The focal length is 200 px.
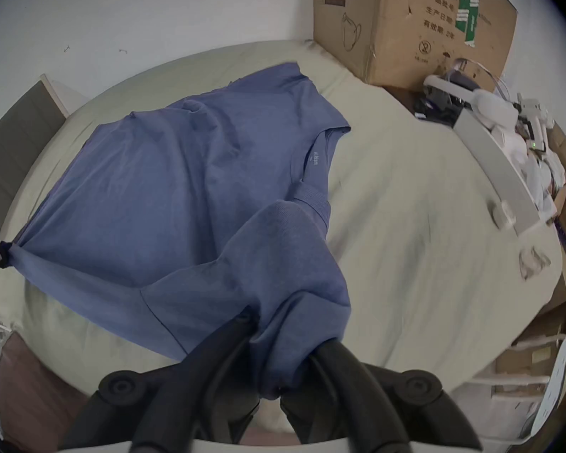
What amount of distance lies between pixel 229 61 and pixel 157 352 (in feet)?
2.46

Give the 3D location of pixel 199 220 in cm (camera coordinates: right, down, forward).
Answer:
(-8.7, -0.6, 19.8)

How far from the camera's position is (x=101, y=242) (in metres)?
0.19

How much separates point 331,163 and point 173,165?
0.676 ft

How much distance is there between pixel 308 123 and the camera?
0.26 metres

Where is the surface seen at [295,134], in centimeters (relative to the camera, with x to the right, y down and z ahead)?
(1.8, -12.4, 25.2)

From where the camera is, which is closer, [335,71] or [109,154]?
[109,154]

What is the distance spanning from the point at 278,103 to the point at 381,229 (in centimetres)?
23.9

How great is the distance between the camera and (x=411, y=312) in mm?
163

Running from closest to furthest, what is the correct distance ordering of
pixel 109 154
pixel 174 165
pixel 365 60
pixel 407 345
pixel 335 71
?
pixel 407 345, pixel 174 165, pixel 109 154, pixel 365 60, pixel 335 71

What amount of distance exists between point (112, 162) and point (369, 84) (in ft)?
1.91

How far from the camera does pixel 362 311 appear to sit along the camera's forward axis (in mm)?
168

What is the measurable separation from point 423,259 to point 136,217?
1.103 ft

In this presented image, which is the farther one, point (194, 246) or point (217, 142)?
point (217, 142)

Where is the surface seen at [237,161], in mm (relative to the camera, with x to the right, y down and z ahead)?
(-54, -76, 225)

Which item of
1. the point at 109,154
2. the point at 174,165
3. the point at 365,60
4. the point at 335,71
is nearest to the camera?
the point at 174,165

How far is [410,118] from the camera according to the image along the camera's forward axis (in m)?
0.32

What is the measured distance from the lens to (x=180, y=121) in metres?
0.27

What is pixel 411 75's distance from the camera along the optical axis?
0.36 m

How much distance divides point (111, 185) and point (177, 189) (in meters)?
0.14

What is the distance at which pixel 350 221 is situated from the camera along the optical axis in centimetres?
21.1

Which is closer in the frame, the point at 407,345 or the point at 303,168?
the point at 407,345

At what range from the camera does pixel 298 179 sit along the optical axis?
0.23 meters
